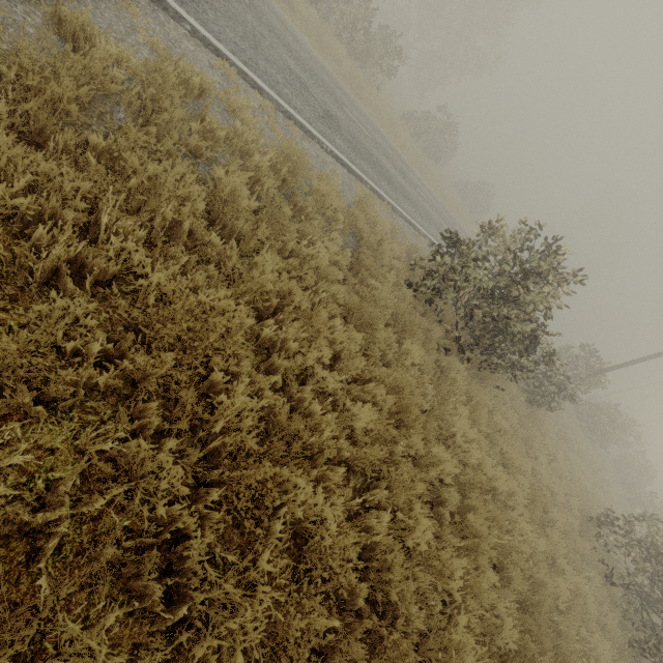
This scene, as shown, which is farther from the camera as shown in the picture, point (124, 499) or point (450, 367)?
point (450, 367)

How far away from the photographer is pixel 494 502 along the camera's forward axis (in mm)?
6906

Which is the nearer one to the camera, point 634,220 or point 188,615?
point 188,615

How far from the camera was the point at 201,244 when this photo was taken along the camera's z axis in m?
4.07

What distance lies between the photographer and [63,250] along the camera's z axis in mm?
2457

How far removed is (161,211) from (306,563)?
149 inches

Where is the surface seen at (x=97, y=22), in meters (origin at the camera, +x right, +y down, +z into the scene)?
(-2.99, -3.95, 4.24)

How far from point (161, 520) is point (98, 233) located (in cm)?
253

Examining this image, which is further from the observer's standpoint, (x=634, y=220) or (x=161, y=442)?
(x=634, y=220)

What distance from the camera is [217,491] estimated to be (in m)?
2.63

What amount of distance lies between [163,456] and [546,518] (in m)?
9.97

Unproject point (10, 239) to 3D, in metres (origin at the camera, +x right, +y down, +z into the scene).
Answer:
(-2.51, -0.72, 2.59)

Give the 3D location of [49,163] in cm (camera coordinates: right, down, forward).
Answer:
(-233, -139, 273)

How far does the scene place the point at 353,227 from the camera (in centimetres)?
788

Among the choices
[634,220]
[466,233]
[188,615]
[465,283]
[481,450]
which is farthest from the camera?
[634,220]

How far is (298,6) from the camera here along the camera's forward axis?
13.6 m

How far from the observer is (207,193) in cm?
428

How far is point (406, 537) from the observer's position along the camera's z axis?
401 centimetres

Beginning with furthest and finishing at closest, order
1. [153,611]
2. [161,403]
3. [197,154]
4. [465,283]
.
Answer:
[465,283] > [197,154] > [161,403] > [153,611]

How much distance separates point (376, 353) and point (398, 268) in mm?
3560

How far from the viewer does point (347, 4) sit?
57.2ft

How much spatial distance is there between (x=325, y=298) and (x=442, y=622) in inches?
173
